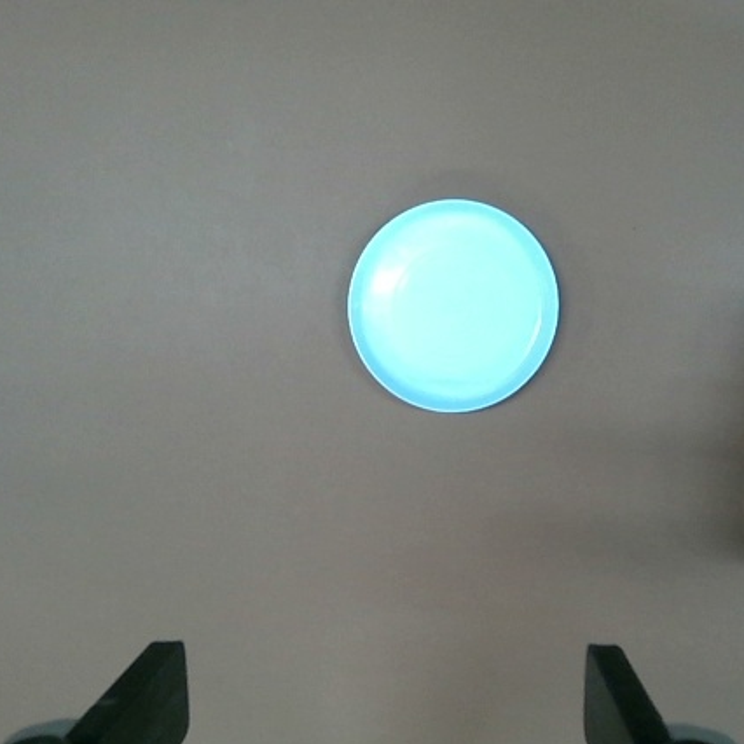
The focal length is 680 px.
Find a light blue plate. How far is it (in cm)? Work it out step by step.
Location: (454, 289)
Opposite edges: (453, 199), (453, 411)
Span in pixels = 411 − 199 = 212 px
Physical span ≈ 18.5 cm
Depth = focal length × physical span ÷ span in pixels = 680 × 18.5 ÷ 212 = 59.3 cm
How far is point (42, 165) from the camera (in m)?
0.618
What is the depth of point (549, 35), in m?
0.580
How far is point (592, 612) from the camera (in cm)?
64.8
